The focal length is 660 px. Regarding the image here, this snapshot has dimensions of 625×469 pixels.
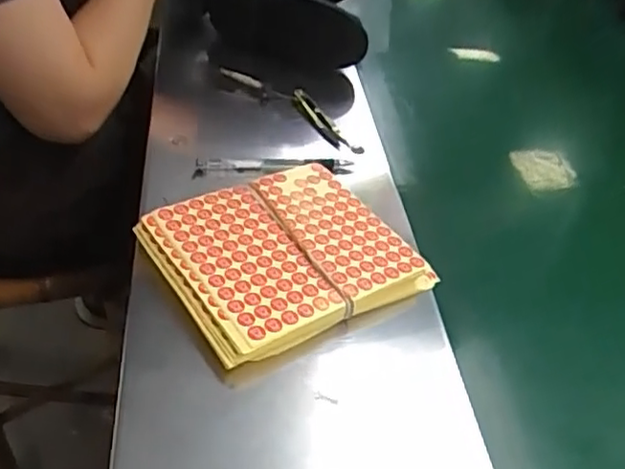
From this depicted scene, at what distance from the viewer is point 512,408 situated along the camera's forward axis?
6.754 ft

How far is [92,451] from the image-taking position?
1225 mm

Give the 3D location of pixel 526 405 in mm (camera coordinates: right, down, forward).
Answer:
(669, 533, 2063)

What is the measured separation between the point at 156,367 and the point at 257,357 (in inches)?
2.80

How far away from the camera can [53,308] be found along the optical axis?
50.38 inches

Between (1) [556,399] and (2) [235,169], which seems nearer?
(2) [235,169]

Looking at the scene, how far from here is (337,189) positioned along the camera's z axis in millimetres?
593

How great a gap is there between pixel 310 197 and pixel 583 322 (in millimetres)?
1506

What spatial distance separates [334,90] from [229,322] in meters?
0.471

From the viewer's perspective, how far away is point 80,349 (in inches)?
53.13

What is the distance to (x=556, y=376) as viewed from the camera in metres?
1.921

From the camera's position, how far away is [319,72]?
82.0cm

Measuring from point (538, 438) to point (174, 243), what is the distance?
182.6 centimetres

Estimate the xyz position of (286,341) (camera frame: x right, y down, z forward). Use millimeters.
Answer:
(-18, 76, 468)

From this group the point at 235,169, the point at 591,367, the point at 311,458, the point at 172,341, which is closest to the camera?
the point at 311,458

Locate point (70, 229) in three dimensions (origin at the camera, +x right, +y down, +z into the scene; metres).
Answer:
(-0.258, -0.006, 0.695)

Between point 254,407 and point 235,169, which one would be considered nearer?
point 254,407

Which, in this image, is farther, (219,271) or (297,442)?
(219,271)

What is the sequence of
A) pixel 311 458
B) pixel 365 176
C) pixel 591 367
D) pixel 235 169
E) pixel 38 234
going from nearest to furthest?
pixel 311 458 → pixel 235 169 → pixel 38 234 → pixel 365 176 → pixel 591 367

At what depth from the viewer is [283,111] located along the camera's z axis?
29.36 inches

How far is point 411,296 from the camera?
544 millimetres

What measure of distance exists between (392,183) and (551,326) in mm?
697

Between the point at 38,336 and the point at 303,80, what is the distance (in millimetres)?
845
